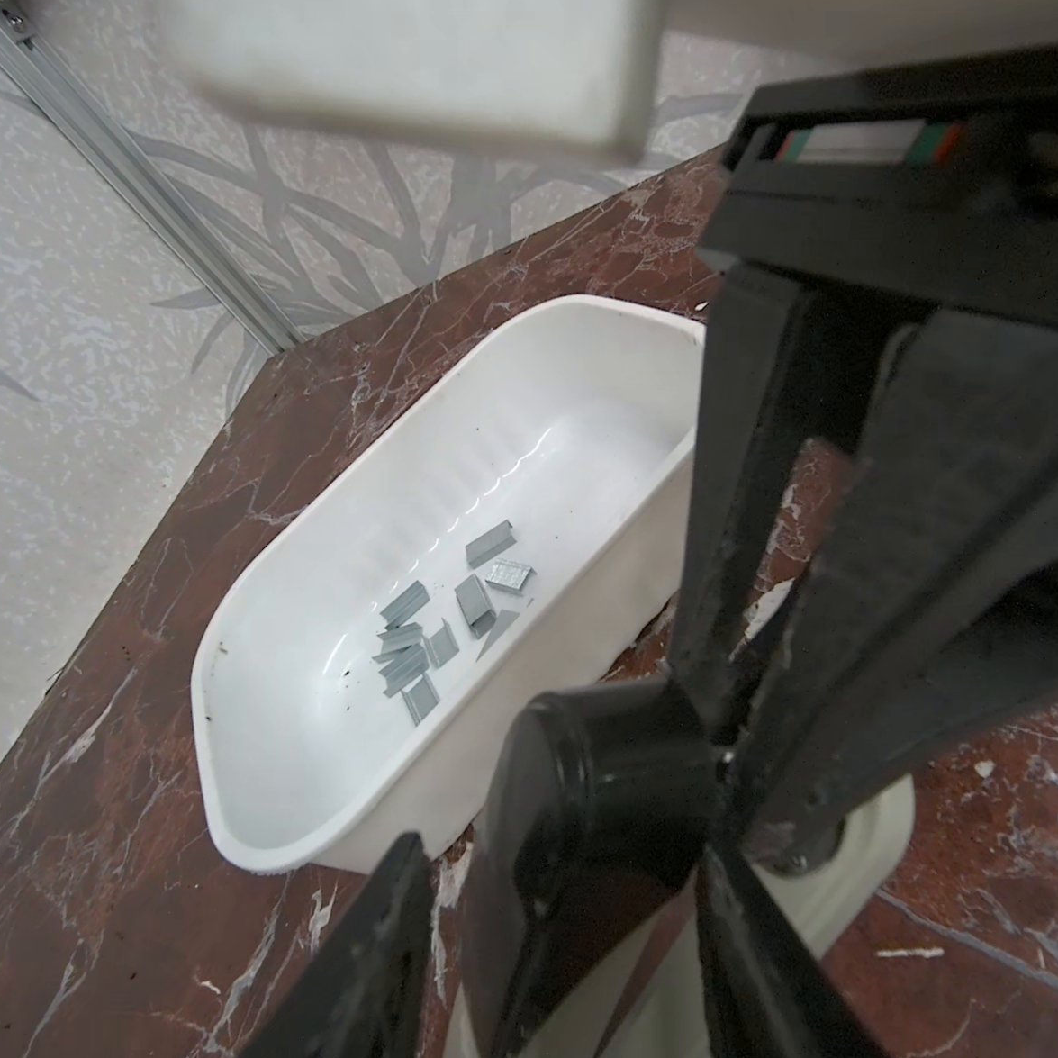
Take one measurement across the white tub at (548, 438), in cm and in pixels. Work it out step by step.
True size ~ 24.2 cm
Edges: (220, 849), (691, 322)
Apparent size = sqrt((691 - 220)**2 + (849 - 322)**2) = 707 px
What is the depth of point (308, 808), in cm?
24.4
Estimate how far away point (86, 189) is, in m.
0.613
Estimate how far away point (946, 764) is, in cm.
17.3
